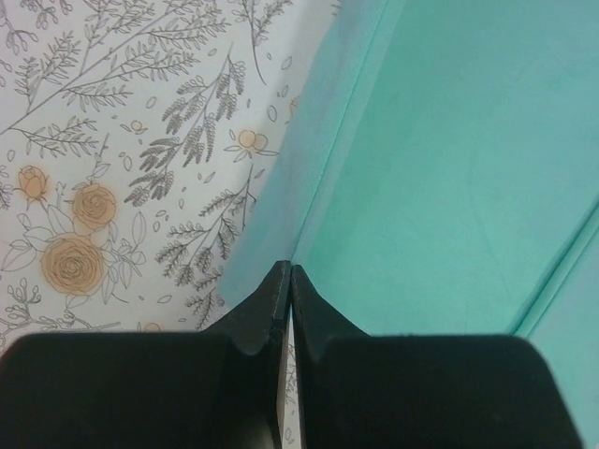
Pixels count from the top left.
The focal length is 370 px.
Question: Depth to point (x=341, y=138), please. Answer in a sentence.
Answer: Point (x=341, y=138) sits about 22.6 centimetres away.

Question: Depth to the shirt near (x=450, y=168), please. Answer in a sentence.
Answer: The shirt near (x=450, y=168) sits about 23.0 centimetres away.

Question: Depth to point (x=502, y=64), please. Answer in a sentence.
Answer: Point (x=502, y=64) sits about 22.2 centimetres away.

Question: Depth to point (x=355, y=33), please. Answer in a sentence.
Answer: Point (x=355, y=33) sits about 21.8 centimetres away.

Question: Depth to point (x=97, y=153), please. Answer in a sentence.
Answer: Point (x=97, y=153) sits about 22.3 centimetres away.

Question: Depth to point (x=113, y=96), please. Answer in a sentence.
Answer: Point (x=113, y=96) sits about 21.9 centimetres away.

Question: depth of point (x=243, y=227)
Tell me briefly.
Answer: 23.1 centimetres.

